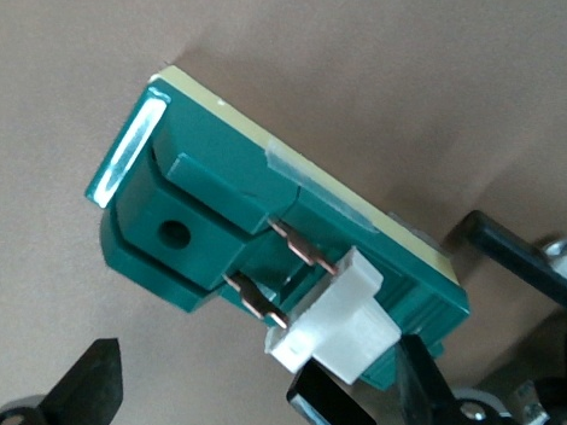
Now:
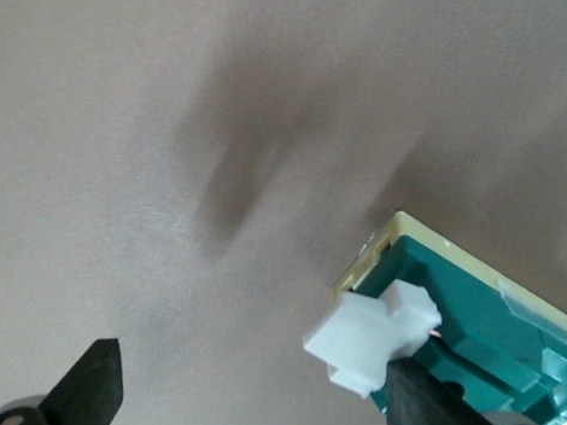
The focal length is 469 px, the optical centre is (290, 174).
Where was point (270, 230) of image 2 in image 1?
[32, 86]
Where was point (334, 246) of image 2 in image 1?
[104, 108]
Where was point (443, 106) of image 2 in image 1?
out of view
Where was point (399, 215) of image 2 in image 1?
[167, 67]
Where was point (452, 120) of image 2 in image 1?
out of view
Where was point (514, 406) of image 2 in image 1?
[261, 264]
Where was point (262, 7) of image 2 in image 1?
out of view
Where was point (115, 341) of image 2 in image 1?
on the gripper
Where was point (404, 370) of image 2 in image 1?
on the gripper
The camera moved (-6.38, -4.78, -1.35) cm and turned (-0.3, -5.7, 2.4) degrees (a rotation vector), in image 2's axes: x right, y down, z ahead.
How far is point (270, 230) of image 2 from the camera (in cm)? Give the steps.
In image 1: (32, 86)
Lens distortion: small
Corrected for the turn = (32, 86) rotated by (0.3, 5.7, -2.4) degrees = (86, 97)
Shift in x = 86 − 270 = -184 px
Pixels from centre = 86 − 290 = -204 px
Depth = (focal length × move right − pixels from centre × move ahead) ÷ shift = (469 × (-6.38) − (-204) × (-1.35)) ÷ (-184) = (-2992.22 − 275.4) ÷ (-184) = -3267.62 ÷ (-184) = 17.8 cm
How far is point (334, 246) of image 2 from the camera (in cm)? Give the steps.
In image 1: (104, 108)
Lens distortion: small
Corrected for the turn = (104, 108) rotated by (0.3, 5.7, -2.4) degrees = (153, 114)
Shift in x = 153 − 334 = -181 px
Pixels from centre = 153 − 290 = -137 px
Depth = (focal length × move right − pixels from centre × move ahead) ÷ shift = (469 × (-6.38) − (-137) × (-1.35)) ÷ (-181) = (-2992.22 − 184.95) ÷ (-181) = -3177.17 ÷ (-181) = 17.6 cm
